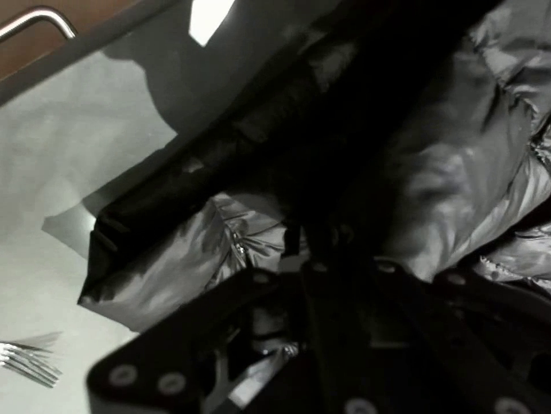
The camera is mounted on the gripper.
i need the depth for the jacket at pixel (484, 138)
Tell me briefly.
The camera is 20.2cm from the jacket at pixel (484, 138).
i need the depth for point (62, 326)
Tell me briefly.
The camera is 31.5cm from point (62, 326).
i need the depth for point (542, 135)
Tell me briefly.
The camera is 25.0cm from point (542, 135).
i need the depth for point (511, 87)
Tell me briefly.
The camera is 22.2cm from point (511, 87).
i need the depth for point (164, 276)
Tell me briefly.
The camera is 24.7cm from point (164, 276).
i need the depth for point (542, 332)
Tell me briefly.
The camera is 10.3cm from point (542, 332).
